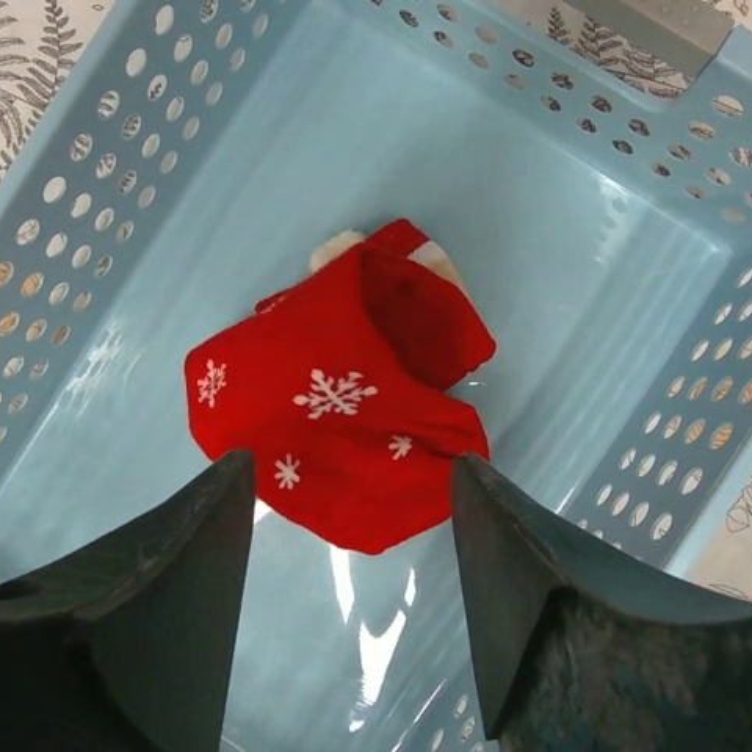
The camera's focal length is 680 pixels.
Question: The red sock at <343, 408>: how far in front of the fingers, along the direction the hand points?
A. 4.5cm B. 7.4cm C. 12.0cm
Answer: A.

